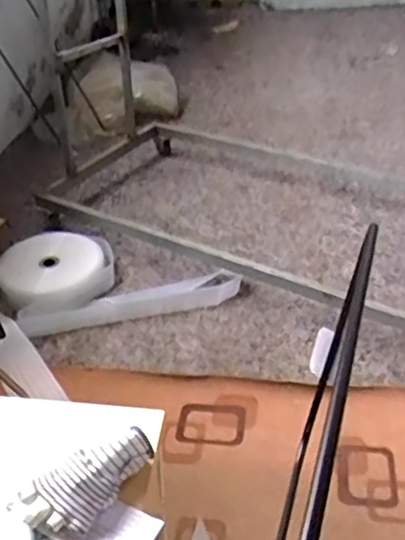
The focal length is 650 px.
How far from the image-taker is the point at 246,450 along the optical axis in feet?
5.450

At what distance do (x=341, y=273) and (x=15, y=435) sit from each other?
1669mm

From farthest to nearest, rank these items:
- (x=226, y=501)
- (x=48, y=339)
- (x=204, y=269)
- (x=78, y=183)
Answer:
(x=78, y=183) → (x=204, y=269) → (x=48, y=339) → (x=226, y=501)

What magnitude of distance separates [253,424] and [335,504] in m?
0.302

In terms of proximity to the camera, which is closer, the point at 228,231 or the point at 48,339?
the point at 48,339

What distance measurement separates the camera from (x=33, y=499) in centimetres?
68.9

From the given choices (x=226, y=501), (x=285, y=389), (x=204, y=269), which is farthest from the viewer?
(x=204, y=269)

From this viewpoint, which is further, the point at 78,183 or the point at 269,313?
the point at 78,183

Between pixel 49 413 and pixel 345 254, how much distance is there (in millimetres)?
1711

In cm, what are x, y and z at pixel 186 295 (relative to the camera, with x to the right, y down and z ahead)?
(-5.5, 8.5, 220.8)

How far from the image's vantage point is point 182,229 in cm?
254.1

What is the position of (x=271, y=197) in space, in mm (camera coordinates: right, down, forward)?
(290, -306, 2769)

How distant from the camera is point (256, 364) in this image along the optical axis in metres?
1.920

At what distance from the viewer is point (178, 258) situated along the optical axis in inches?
92.53

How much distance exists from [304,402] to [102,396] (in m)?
0.572

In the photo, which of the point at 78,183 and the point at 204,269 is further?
the point at 78,183

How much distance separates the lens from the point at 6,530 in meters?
0.683

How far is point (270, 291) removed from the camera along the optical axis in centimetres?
215.2

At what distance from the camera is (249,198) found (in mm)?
2787

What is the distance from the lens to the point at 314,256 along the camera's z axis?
2303mm

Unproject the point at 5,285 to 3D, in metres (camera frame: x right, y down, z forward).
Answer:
(-0.668, 0.051, 2.184)

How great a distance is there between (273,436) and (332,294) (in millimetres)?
510

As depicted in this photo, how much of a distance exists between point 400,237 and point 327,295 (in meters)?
0.585
